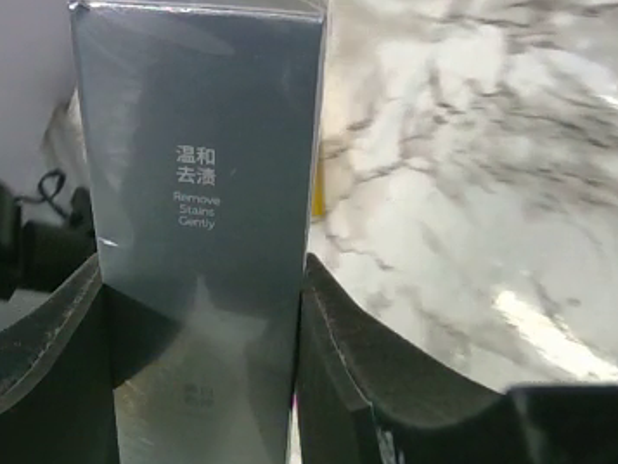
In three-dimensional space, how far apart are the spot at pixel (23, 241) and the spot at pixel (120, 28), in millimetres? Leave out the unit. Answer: 502
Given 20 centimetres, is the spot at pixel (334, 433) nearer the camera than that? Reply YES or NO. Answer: YES
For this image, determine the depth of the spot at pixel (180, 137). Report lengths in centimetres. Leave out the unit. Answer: 10.2
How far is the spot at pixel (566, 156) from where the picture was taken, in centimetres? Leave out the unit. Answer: 26.2
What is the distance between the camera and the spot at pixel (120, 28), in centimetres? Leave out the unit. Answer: 9.2
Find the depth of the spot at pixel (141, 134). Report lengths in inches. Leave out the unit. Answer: 4.0
